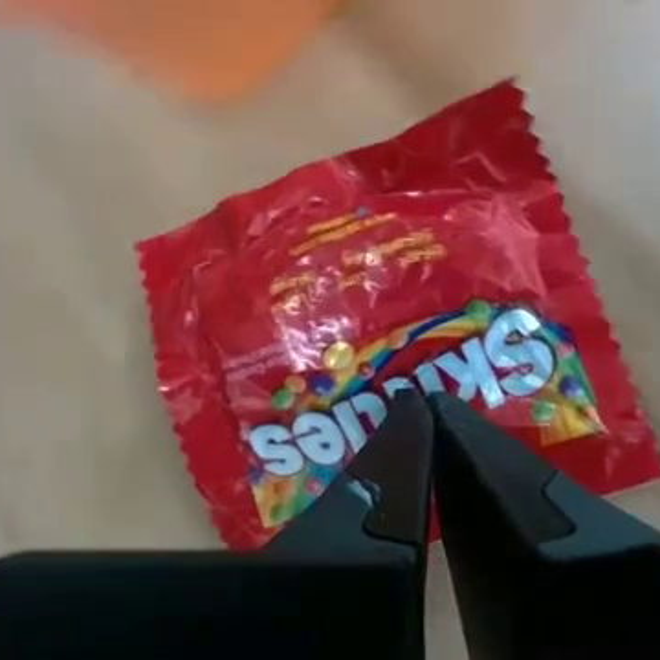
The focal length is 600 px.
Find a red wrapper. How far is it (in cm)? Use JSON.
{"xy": [374, 277], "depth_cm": 10.8}
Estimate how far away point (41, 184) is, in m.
0.138
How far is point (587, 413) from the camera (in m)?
0.098
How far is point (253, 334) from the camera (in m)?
0.113
